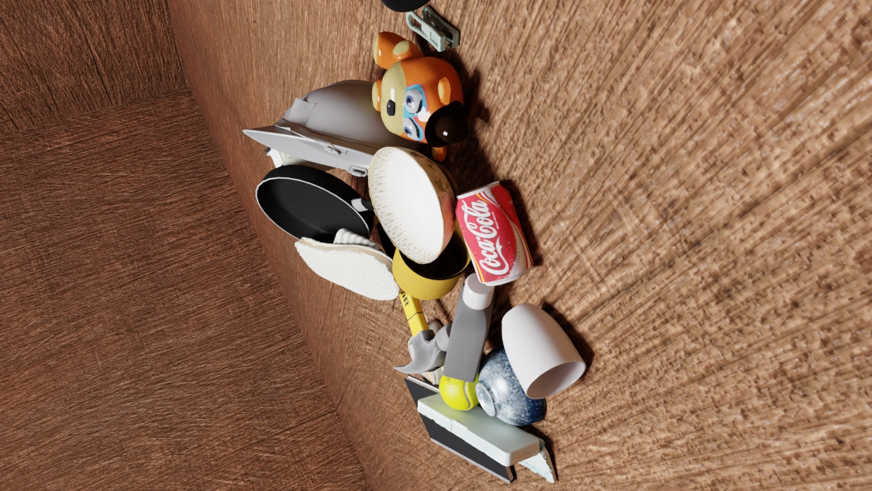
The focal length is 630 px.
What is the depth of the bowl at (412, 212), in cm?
74.5
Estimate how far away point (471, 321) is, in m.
0.795
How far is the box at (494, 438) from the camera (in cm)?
89.8
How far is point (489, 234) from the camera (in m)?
0.661
